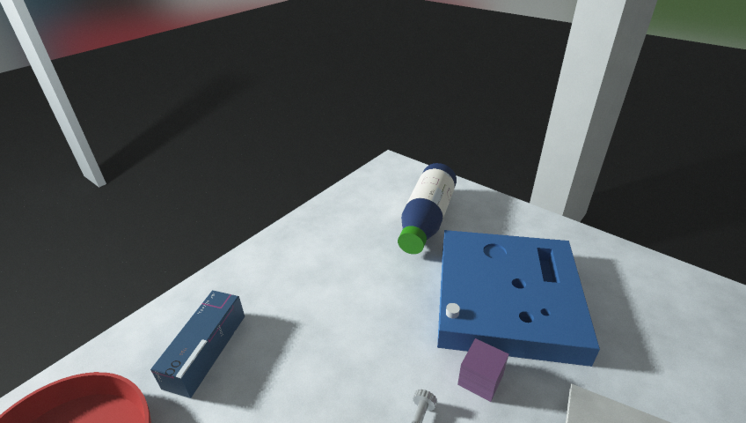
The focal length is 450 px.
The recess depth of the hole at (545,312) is 0.6 centimetres.
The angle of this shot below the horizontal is 37°.
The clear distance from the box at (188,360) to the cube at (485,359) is 21.4 centimetres.
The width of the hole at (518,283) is 1.4 centimetres.
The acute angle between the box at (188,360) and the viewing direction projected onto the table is 18°.
